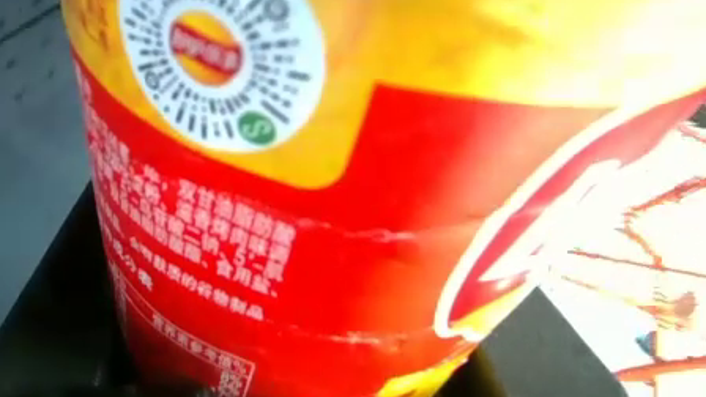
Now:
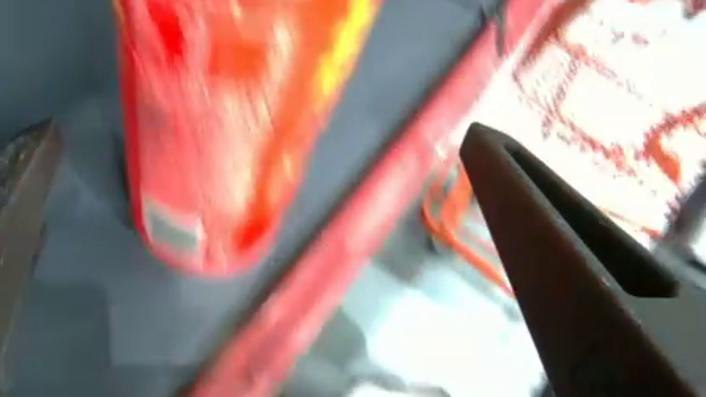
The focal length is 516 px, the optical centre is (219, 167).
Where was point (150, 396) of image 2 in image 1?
out of view
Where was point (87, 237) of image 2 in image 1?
out of view
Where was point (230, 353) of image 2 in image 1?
out of view
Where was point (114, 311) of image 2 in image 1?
out of view
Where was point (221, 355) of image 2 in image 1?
out of view
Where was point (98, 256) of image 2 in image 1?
out of view
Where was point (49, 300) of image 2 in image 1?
out of view
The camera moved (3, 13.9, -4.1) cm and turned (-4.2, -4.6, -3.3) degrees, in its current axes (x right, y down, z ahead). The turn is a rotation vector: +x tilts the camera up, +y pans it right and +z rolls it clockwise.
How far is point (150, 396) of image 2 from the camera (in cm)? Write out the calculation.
In image 1: out of view, so can't triangulate
Depth by eye ≈ 18.7 cm
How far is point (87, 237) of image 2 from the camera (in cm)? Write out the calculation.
In image 1: out of view, so can't triangulate
Depth by eye ≈ 21.3 cm
